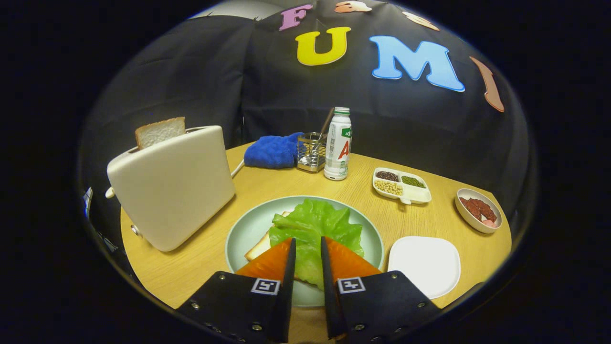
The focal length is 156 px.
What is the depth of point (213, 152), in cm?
21.9
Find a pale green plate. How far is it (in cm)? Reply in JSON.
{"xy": [243, 229], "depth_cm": 20.4}
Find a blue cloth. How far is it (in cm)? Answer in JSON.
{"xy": [272, 151], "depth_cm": 46.2}
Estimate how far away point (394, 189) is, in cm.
33.6
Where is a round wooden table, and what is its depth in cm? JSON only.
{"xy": [200, 261], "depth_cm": 15.8}
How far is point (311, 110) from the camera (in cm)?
65.6
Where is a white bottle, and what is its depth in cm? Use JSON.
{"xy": [338, 143], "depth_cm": 35.7}
